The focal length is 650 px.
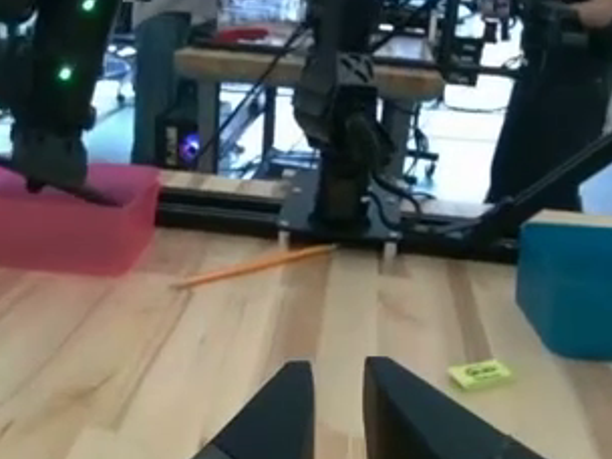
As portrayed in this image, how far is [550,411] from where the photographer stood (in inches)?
17.26

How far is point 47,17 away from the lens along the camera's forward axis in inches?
18.88

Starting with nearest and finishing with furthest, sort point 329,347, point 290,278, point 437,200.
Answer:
point 329,347, point 290,278, point 437,200

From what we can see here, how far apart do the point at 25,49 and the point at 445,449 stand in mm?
499

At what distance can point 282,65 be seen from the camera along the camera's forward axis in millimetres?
1857

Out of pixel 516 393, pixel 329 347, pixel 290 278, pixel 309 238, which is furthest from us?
pixel 309 238

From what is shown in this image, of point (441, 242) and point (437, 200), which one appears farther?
point (437, 200)

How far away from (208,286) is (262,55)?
143.6 cm

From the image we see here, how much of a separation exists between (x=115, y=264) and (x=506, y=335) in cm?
33.4

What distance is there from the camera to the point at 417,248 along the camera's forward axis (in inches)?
26.35

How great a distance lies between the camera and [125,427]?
38.4 centimetres

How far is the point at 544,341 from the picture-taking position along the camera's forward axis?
518 mm

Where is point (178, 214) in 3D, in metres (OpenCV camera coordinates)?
(-0.134, -0.015, 0.680)

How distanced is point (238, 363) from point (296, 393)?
380mm

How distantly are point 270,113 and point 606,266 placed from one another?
2.422 meters

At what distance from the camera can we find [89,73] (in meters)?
0.503

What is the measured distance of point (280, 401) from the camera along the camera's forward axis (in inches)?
3.34

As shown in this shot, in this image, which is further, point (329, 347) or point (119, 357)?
point (329, 347)

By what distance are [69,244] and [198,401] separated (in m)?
0.220

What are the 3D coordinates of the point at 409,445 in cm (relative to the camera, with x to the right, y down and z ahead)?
(1.3, 2.6, 7.9)

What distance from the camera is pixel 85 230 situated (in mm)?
552

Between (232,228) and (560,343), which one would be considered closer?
(560,343)

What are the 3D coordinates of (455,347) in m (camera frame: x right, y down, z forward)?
(0.115, 0.091, 0.505)
